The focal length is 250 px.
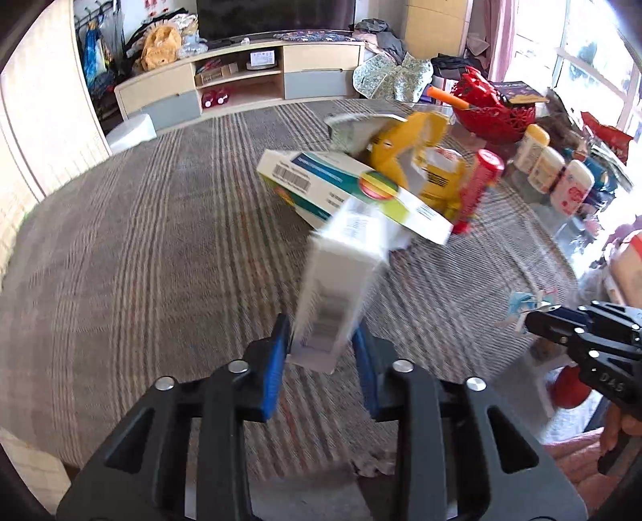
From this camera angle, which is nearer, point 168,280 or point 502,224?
point 168,280

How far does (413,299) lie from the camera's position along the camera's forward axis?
0.19 metres

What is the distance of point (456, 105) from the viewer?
1.214 feet

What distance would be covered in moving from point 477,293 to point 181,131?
53.0 cm

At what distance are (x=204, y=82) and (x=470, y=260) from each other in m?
1.53

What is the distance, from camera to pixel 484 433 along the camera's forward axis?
0.04 m

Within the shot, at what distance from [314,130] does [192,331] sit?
332mm

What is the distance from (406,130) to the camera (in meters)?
0.16

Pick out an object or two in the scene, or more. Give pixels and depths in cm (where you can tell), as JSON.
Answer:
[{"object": "white medicine box", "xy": [337, 297], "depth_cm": 9.2}, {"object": "low pale TV cabinet", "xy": [241, 80]}]

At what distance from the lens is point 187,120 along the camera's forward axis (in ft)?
3.75

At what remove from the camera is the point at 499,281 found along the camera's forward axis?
0.664 ft

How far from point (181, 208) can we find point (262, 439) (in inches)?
9.63

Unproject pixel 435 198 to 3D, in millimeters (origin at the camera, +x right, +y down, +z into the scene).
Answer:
(106, -56, 208)

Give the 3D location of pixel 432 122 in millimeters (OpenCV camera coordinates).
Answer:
(85, -104, 156)

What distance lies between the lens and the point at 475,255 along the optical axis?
0.722ft

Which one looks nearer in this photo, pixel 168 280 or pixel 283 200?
pixel 168 280

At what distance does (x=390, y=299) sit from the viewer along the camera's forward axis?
7.51 inches

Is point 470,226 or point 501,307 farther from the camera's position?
point 470,226
